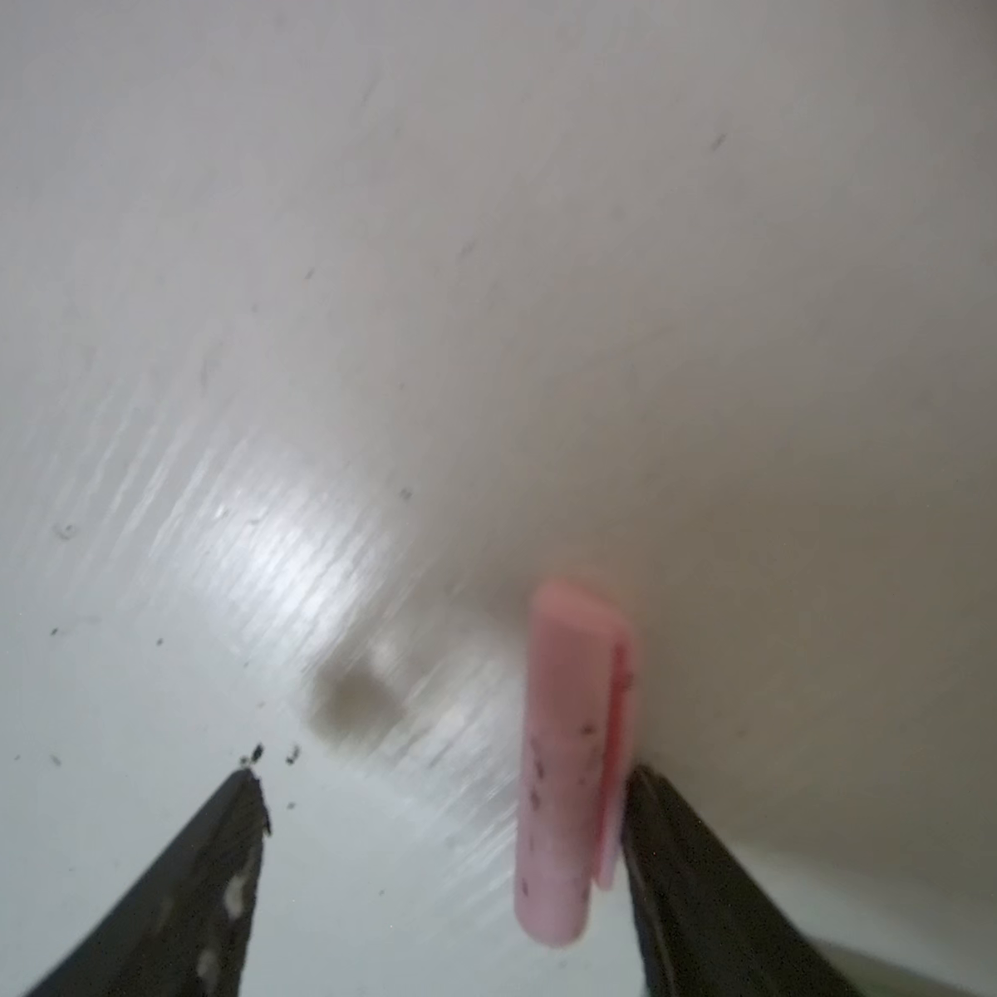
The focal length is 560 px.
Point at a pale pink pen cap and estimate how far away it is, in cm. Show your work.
Location: (562, 773)
Edges: (522, 761), (628, 767)
Apparent span = √((628 - 522)² + (767 - 761)²) = 106 px
Real span ≈ 1.8 cm
Depth = focal length × real span / apparent span = 560 × 1.8 / 106 = 9.5 cm
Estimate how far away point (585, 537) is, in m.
0.088
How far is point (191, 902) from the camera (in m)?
0.069
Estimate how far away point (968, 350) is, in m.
0.071
